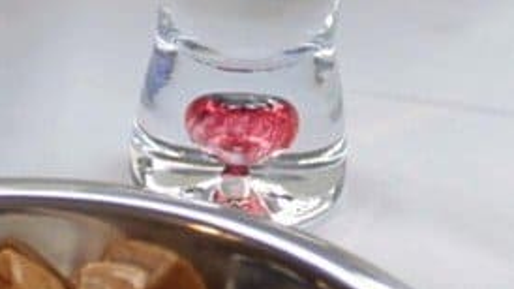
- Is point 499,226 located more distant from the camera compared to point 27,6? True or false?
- False
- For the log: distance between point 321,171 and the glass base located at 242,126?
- About 0.9 in
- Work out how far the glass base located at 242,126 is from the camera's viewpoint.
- About 25.4 in
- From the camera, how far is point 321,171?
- About 25.7 in
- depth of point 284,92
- About 25.6 in
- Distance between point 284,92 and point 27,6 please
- About 4.8 in
